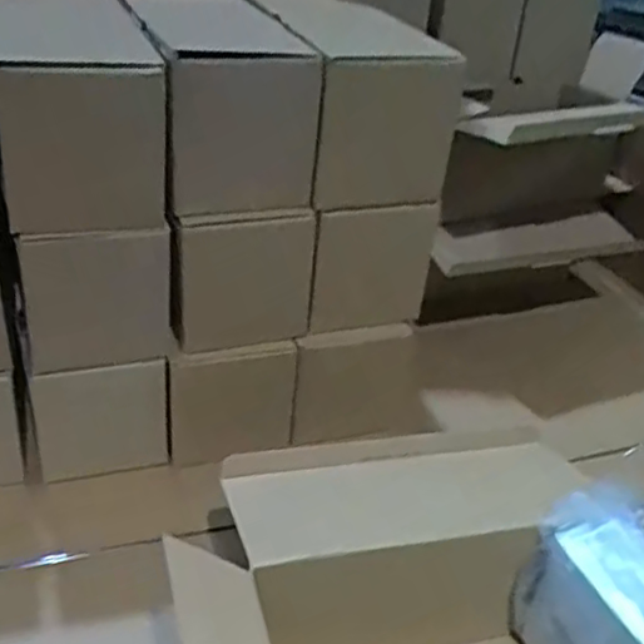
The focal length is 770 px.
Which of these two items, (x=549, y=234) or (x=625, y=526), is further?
(x=549, y=234)

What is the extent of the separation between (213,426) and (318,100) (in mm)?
239

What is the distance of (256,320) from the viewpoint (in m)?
0.550

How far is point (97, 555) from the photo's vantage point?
48.6cm

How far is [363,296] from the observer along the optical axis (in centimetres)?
57.4

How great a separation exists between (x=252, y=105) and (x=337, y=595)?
293 millimetres

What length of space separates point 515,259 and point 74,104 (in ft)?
1.407

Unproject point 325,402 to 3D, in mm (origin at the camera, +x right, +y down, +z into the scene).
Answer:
(2, 59, 563)

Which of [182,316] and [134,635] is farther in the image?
[182,316]

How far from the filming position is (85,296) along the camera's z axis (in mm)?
484

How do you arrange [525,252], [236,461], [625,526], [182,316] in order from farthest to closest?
[525,252], [182,316], [236,461], [625,526]

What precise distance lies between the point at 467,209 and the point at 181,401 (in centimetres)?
33.8

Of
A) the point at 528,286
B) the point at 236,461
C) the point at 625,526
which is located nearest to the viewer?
the point at 625,526

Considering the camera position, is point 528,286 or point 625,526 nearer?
point 625,526

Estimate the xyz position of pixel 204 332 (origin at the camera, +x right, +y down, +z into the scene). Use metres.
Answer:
(-0.083, 0.008, 0.540)

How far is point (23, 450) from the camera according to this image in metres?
0.510

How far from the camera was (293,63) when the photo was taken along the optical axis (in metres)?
0.459

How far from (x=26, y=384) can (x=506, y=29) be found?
596 millimetres

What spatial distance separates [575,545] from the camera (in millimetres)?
404

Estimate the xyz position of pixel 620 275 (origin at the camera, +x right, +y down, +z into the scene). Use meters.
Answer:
(0.315, -0.049, 0.840)

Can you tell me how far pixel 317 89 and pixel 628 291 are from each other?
0.500 m

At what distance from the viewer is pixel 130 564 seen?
0.490 metres

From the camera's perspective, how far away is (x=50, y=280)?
46.6 cm
